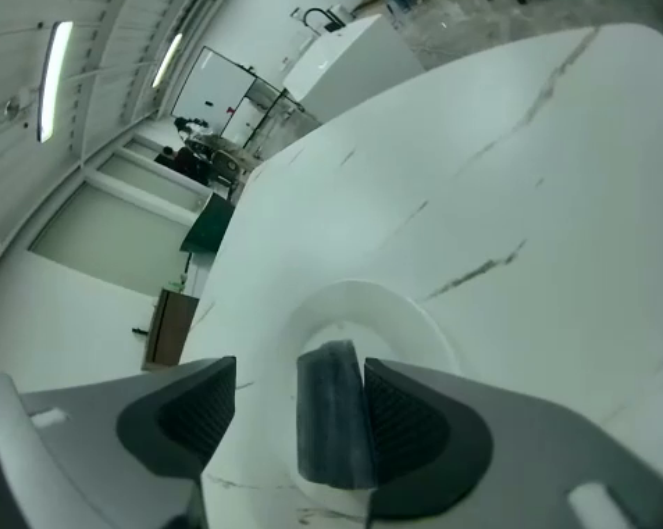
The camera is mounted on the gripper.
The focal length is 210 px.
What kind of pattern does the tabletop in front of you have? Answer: It has dark, marble-like veins running across a white surface.
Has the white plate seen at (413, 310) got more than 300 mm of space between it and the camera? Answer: no
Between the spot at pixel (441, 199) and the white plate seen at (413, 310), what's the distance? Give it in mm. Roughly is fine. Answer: Best guess: 79 mm.
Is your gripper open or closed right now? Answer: It's open.
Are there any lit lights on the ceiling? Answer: Yes, there are.
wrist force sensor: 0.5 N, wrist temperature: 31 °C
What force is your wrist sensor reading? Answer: 0.5 N
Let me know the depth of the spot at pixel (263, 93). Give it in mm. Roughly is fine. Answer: 2748 mm from the camera.
